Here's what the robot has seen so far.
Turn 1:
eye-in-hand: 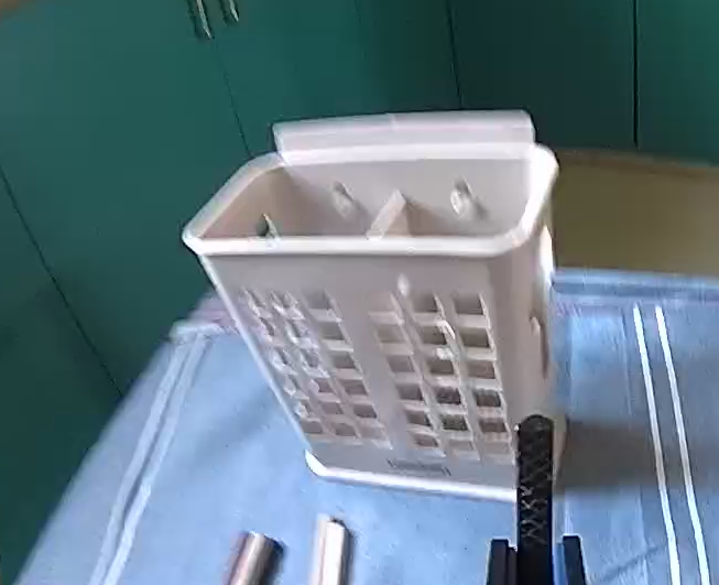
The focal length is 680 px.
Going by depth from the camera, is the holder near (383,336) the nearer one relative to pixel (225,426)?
yes
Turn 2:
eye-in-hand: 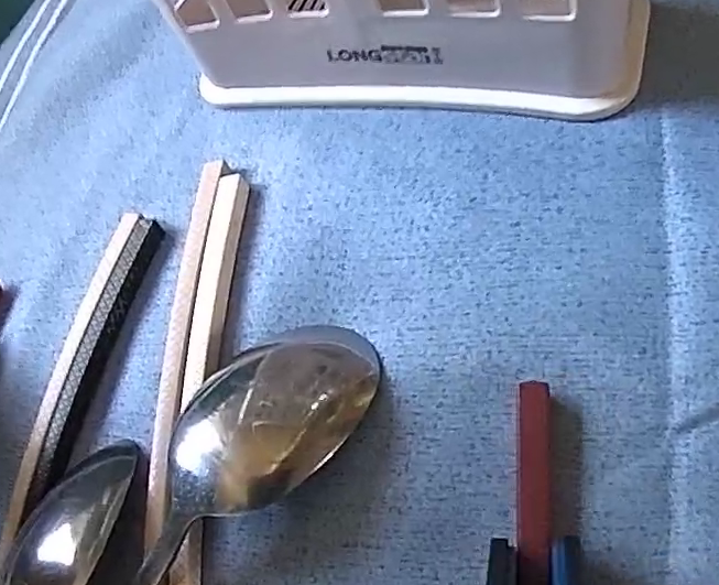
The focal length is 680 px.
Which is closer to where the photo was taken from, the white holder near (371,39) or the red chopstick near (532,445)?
red chopstick
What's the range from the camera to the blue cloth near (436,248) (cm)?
16.3
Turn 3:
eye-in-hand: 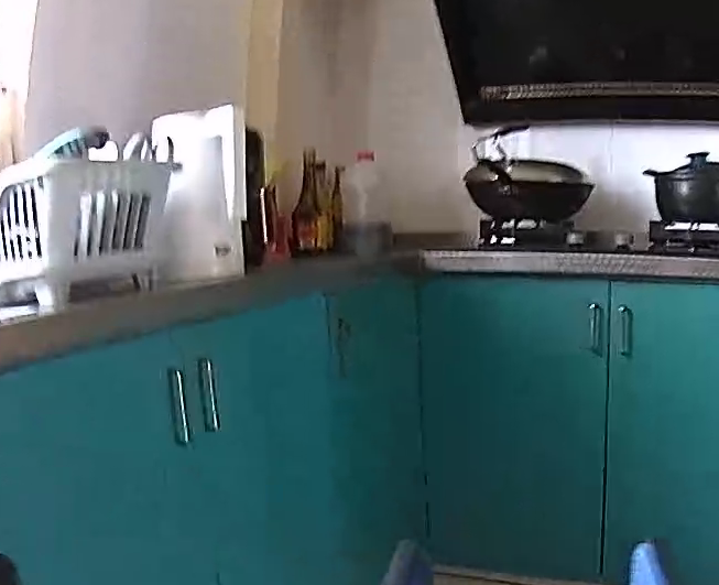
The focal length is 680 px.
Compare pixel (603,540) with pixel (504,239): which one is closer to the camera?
pixel (603,540)
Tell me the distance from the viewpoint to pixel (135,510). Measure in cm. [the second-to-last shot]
15.3
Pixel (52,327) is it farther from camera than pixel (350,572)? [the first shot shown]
yes
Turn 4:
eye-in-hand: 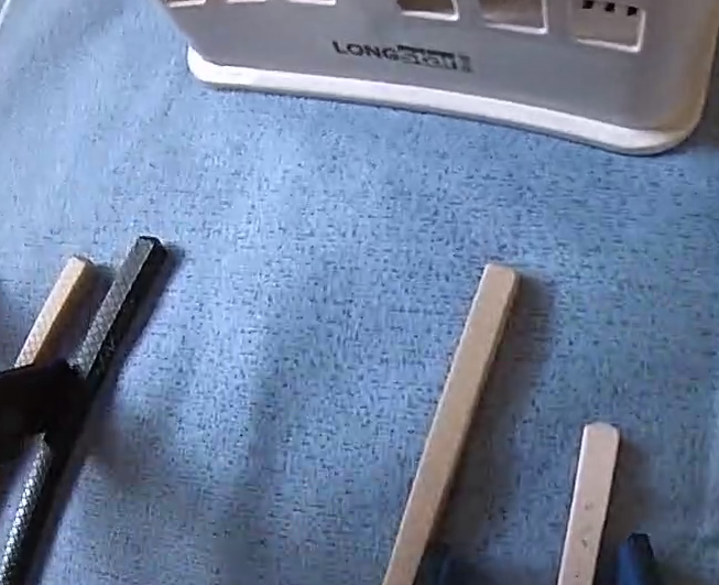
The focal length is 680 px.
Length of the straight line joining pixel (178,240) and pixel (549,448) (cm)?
10.3
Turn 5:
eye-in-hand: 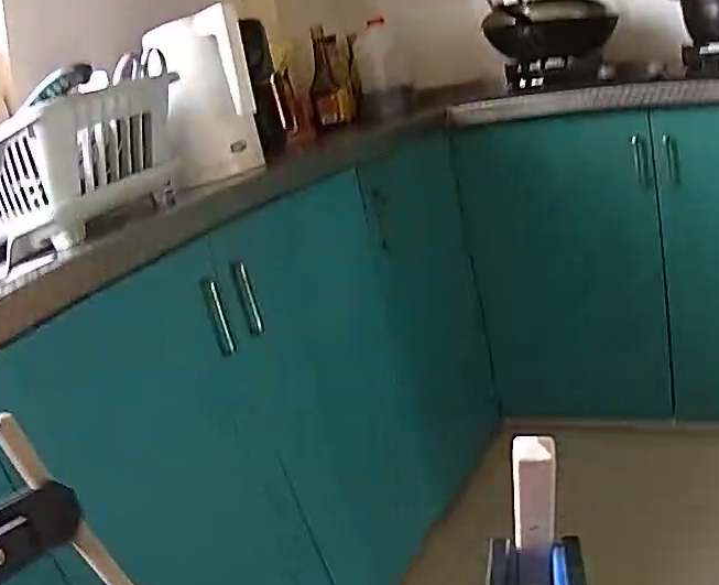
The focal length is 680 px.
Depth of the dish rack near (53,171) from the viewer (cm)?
75.5
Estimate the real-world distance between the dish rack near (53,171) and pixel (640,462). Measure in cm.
126.7
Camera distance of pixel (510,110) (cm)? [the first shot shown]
157.0
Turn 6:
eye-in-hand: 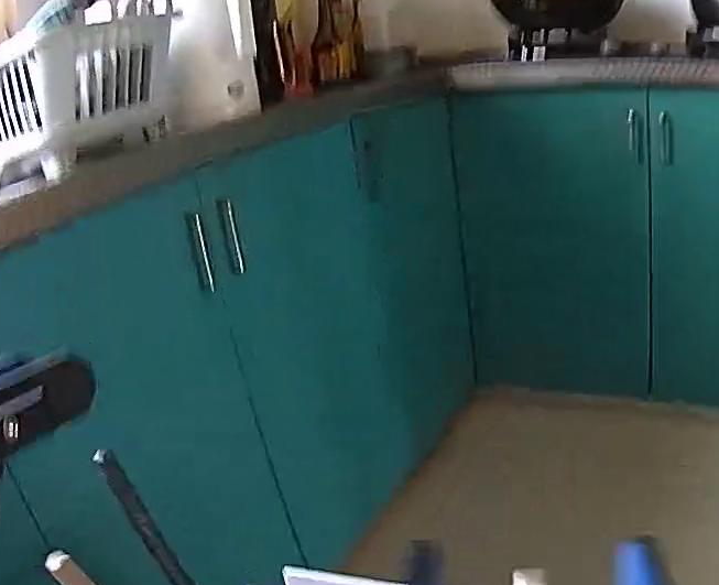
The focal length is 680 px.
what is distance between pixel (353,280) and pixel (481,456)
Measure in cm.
52.7
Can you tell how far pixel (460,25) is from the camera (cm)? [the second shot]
15.9
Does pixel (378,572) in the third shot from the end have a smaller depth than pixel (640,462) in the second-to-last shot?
yes
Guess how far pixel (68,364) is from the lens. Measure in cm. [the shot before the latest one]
67.3
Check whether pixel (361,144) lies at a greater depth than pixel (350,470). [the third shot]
yes
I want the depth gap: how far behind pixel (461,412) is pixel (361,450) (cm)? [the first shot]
5.0
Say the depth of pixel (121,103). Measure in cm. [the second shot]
23.3
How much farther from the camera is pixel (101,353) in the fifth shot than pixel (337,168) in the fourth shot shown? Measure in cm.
55.0
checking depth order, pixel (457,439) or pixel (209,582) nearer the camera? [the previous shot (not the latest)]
pixel (209,582)
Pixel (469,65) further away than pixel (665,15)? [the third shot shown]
yes
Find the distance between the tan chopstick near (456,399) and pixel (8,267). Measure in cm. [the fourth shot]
13.9
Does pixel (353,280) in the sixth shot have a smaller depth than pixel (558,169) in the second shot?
no
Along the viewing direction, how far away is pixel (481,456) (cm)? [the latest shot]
142.0
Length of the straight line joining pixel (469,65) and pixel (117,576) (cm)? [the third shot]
154.8
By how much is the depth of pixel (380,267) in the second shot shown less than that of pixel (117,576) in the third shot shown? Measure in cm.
58.0
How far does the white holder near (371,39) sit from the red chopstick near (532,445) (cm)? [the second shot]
11.2
